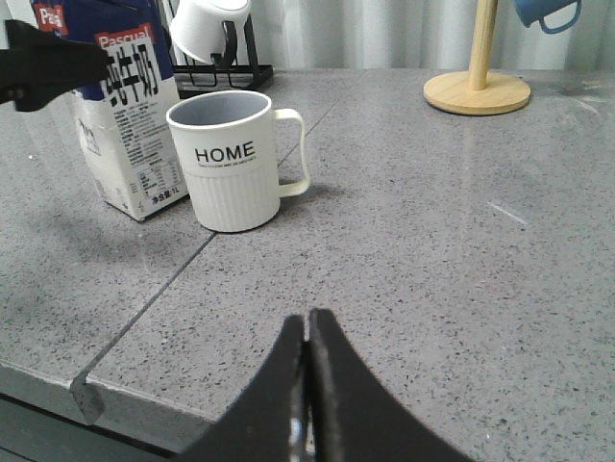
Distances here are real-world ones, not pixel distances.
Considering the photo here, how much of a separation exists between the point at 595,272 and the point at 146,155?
0.349 meters

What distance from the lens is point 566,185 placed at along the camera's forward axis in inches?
16.23

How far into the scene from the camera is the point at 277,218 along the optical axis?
406 millimetres

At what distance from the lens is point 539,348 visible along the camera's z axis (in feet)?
0.882

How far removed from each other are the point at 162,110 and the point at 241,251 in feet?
0.451

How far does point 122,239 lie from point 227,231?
0.295ft

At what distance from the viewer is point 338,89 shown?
684 millimetres

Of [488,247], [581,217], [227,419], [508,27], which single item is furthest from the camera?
[508,27]

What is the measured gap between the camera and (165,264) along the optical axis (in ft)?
1.200

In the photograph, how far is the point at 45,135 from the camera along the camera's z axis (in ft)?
2.048

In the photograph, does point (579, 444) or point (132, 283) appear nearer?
point (579, 444)

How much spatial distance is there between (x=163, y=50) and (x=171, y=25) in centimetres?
30.6

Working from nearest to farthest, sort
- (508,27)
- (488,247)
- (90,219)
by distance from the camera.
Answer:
(488,247) < (90,219) < (508,27)

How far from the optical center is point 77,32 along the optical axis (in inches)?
13.08

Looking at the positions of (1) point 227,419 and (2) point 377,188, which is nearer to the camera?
(1) point 227,419

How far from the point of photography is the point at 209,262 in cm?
36.3

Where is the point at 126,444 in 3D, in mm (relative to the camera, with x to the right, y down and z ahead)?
(-107, 134, 286)

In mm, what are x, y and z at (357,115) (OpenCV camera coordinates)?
(67, -130, 591)

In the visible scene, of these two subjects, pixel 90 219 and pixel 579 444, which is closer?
pixel 579 444

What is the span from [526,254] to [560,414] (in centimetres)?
12.9

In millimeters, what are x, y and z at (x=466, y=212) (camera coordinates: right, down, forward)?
(133, -6, 389)

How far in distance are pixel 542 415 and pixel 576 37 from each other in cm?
61.6

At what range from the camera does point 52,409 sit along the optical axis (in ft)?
0.954
